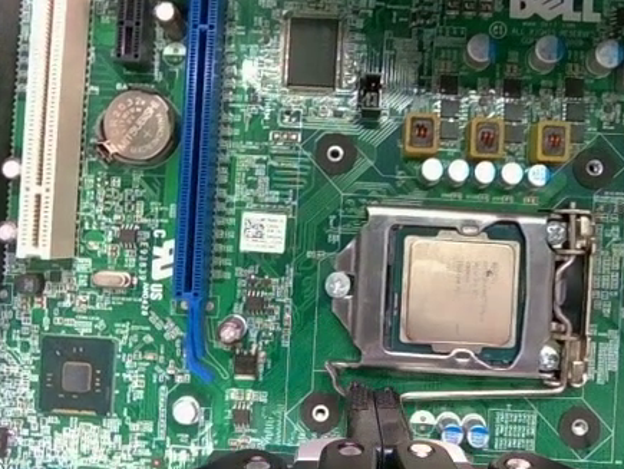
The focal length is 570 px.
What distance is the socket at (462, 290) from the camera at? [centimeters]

15.7

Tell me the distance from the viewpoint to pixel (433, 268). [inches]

6.2

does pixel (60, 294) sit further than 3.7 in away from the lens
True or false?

true

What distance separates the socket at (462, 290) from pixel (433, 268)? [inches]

0.4

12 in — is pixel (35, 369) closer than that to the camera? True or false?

true

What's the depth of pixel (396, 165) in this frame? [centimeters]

16.5

